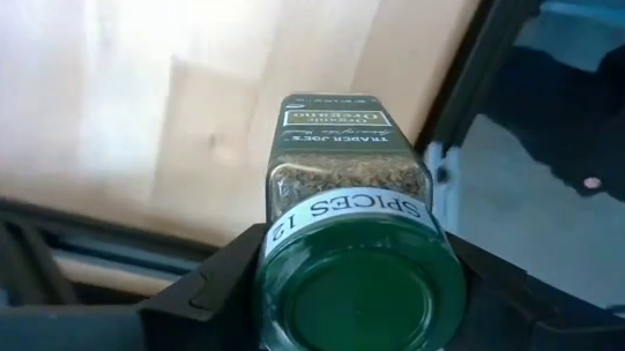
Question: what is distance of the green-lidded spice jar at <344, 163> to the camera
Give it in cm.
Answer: 9.5

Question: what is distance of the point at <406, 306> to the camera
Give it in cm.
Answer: 7.7

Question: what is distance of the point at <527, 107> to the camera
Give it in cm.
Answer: 22.2

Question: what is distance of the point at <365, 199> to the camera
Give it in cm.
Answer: 7.7

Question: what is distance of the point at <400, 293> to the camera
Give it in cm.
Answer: 7.6

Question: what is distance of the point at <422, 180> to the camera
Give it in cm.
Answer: 9.5

